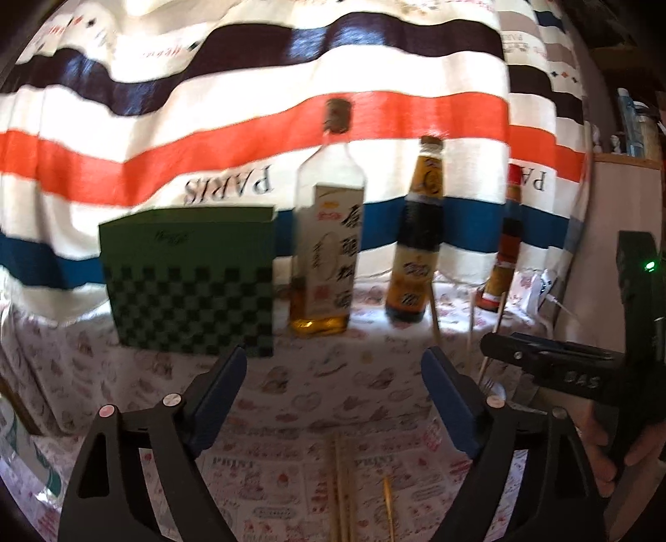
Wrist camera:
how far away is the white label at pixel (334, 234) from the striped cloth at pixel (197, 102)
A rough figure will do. 21 centimetres
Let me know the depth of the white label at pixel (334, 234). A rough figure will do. 25 centimetres
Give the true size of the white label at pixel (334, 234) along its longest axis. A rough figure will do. 14 centimetres
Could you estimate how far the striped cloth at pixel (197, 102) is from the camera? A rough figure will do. 20 centimetres
